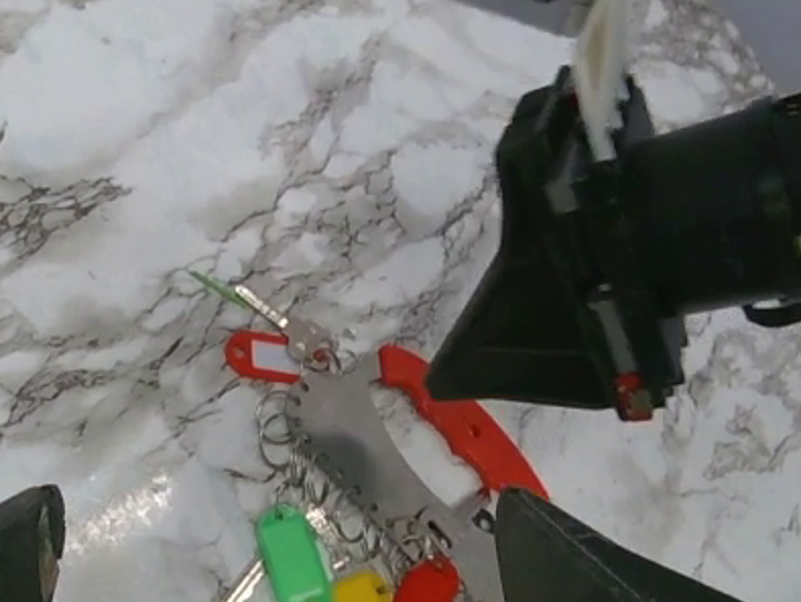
In which lateral direction, left or right, does the red-headed key at 423,596 sit relative to the gripper?
right
What is the depth value of the red-headed key at 423,596 in cm?
about 33 cm
camera to the green-headed key at 293,562 distance pls
(in cm)
about 32 cm
